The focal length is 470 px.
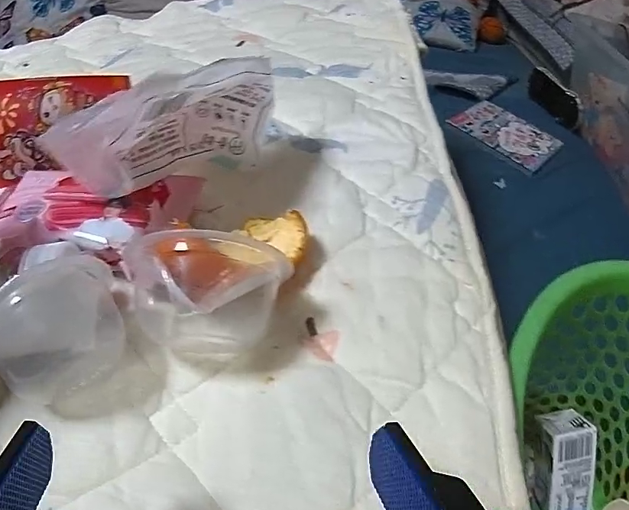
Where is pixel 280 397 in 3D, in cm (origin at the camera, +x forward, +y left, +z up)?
(17.9, 1.2, -5.6)

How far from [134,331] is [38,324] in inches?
2.22

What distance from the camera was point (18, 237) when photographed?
206 mm

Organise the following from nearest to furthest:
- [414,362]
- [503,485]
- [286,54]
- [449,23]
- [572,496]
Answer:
[503,485], [414,362], [572,496], [286,54], [449,23]

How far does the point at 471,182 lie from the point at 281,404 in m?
0.69

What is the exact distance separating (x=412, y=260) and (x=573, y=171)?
0.77 meters

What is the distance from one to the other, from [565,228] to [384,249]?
0.61 m

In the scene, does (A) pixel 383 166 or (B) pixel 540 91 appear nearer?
(A) pixel 383 166

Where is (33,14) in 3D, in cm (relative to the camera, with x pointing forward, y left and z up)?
(130.8, 93.8, 90.6)

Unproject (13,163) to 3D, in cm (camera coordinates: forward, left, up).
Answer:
(24.2, 18.0, 6.2)

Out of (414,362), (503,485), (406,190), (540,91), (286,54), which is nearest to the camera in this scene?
(503,485)

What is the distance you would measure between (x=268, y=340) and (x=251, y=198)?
95mm

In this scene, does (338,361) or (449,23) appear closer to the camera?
(338,361)

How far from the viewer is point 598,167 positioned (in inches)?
32.62

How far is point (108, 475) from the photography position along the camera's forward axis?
0.498ft

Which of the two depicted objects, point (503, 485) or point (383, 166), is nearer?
point (503, 485)

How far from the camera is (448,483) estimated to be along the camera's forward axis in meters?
0.09

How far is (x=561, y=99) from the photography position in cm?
92.3

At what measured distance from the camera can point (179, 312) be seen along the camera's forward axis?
0.16m

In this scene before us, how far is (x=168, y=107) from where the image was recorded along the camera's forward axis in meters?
0.20

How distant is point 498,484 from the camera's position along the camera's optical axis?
6.06 inches

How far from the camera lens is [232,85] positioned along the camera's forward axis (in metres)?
0.23

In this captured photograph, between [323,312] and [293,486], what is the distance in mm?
79
